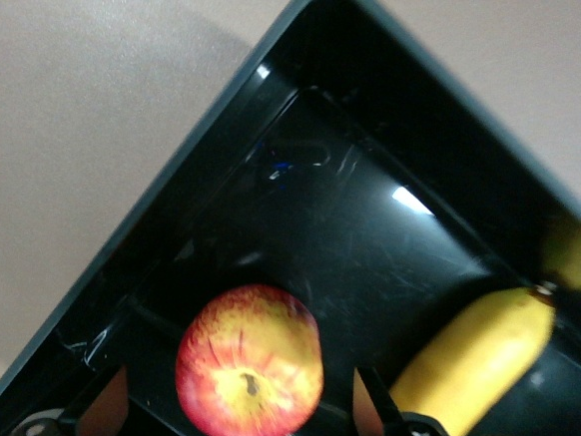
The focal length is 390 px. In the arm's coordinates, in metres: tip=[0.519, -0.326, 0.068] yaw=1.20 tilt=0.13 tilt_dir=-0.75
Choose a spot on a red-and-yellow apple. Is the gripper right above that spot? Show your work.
Red-and-yellow apple: pixel (250, 364)
Spot straight below the gripper: (241, 382)
Offset right in the picture ≈ 0.004 m
Offset up in the picture ≈ 0.008 m
Picture right, in the arm's axes = (cos(yaw), sin(yaw)) = (cos(1.20), sin(1.20)) = (0.362, 0.932)
Picture up, in the arm's axes = (-sin(yaw), cos(yaw)) = (-0.932, 0.362)
Move = offset right × picture right + offset up × picture up = 0.004 × (0.362, 0.932) + 0.008 × (-0.932, 0.362) = (-0.006, 0.007) m
New position = tip + move = (0.519, -0.326) + (-0.006, 0.007) = (0.513, -0.319) m
Length of the move = √((-0.006)² + 0.007²) = 0.009 m
Lined up (within 0.02 m)? 0.009 < 0.02, so yes
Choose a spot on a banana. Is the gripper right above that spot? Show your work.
Banana: pixel (476, 359)
Spot straight below the gripper: (241, 382)
Offset right in the picture ≈ 0.119 m
Offset up in the picture ≈ -0.007 m (as if seen from straight overhead; perspective puts the point's pixel above the landing spot)
Picture right, in the arm's axes = (cos(yaw), sin(yaw)) = (cos(1.20), sin(1.20)) = (0.362, 0.932)
Picture up, in the arm's axes = (-sin(yaw), cos(yaw)) = (-0.932, 0.362)
Move = offset right × picture right + offset up × picture up = 0.119 × (0.362, 0.932) + (-0.007) × (-0.932, 0.362) = (0.050, 0.108) m
New position = tip + move = (0.519, -0.326) + (0.050, 0.108) = (0.569, -0.218) m
Length of the move = √(0.050² + 0.108²) = 0.119 m
Lined up (within 0.02 m)? 0.119 ≥ 0.02, so no
